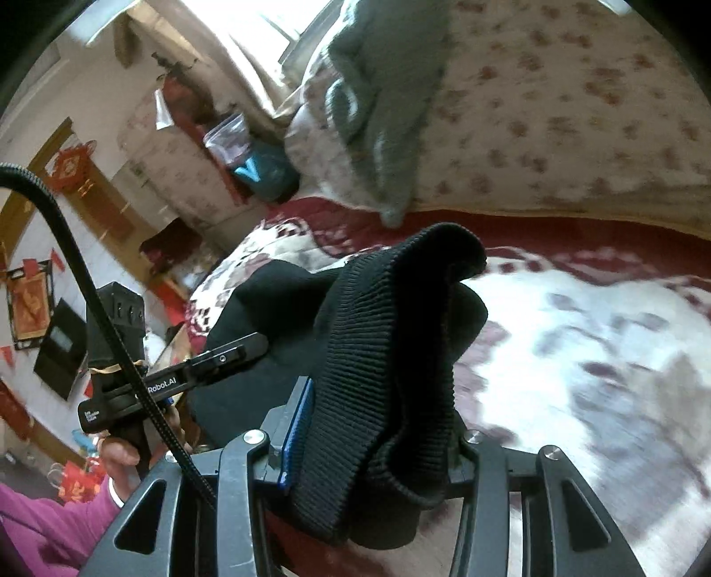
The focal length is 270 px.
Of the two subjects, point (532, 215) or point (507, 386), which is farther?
point (532, 215)

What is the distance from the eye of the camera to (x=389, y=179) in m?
0.451

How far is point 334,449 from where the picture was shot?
0.250 feet

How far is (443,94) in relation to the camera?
327mm

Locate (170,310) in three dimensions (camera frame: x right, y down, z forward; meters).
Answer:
(-1.173, -0.032, 1.433)

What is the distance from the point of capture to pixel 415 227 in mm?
457

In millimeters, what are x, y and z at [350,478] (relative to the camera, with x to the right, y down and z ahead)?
(-2, 45, 67)

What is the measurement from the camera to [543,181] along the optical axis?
269 millimetres

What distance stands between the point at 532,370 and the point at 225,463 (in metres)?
0.197

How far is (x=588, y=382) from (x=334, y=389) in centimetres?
17.2

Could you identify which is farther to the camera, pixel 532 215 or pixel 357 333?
pixel 532 215

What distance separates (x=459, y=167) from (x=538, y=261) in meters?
0.217

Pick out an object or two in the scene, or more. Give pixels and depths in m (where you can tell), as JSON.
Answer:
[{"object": "pink sleeve", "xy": [53, 523]}, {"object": "ribbed black waistband", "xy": [399, 311], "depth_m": 0.081}, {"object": "blue letter", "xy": [253, 170], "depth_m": 0.882}]

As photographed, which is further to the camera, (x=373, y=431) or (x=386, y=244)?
(x=386, y=244)

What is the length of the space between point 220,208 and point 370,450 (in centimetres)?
168.1

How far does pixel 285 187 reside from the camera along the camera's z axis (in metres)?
1.061

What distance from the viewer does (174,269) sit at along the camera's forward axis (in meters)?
1.285

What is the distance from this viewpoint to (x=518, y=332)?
7.90 inches
